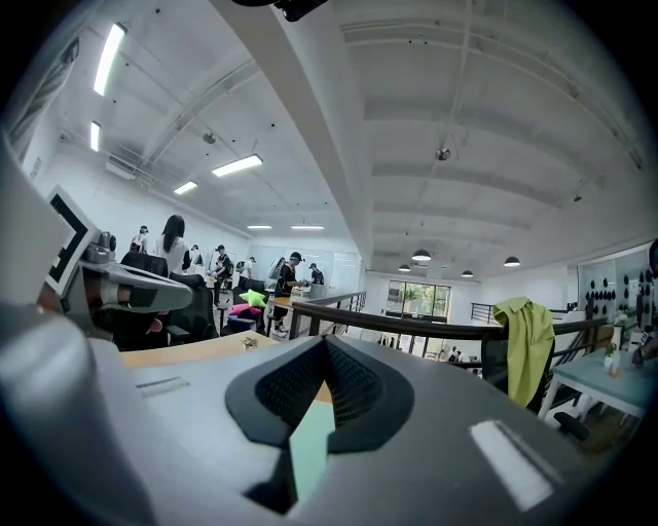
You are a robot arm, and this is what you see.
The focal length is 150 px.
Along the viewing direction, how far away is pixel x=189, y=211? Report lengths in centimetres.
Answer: 393.0 centimetres.
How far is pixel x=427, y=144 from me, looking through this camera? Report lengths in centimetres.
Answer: 204.0 centimetres.
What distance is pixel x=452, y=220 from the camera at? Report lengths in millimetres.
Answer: 3921 millimetres.
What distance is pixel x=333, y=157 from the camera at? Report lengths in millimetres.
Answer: 1131 millimetres.
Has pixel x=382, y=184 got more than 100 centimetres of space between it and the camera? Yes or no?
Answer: Yes.
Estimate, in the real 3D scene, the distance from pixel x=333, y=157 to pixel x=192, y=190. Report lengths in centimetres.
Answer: 544.4 centimetres.
